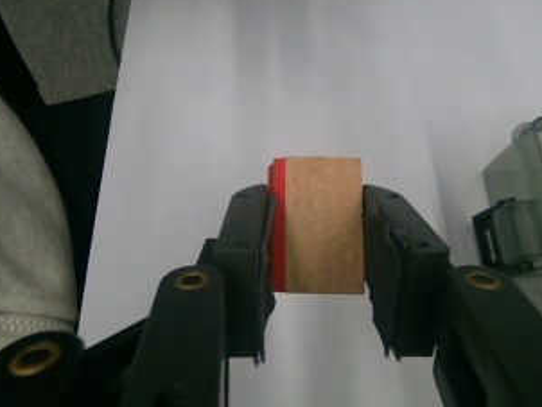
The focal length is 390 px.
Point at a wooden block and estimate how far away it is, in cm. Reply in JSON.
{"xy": [314, 183], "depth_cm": 8.7}
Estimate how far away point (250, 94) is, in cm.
19.3
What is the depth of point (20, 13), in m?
1.014
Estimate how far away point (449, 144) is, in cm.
18.3
